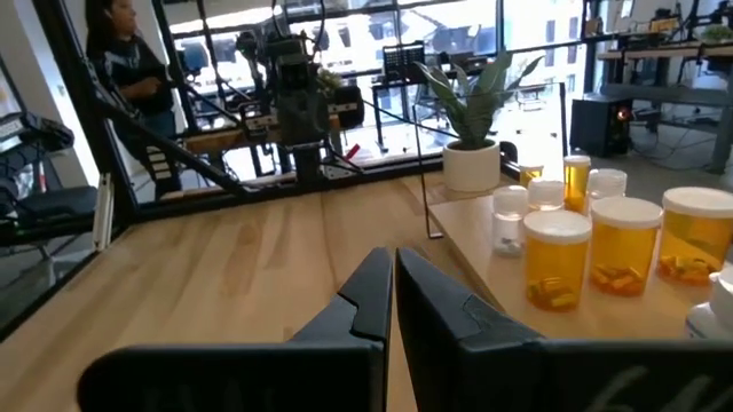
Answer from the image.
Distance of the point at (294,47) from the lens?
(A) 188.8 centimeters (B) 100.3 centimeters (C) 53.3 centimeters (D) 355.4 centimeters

C

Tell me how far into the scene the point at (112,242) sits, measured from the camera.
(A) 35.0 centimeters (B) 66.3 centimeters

B

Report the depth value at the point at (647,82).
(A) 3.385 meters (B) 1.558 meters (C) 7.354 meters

A

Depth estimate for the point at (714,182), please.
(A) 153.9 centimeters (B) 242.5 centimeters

B

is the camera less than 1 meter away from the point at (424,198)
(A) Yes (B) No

A

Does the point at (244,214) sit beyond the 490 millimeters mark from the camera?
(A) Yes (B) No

A

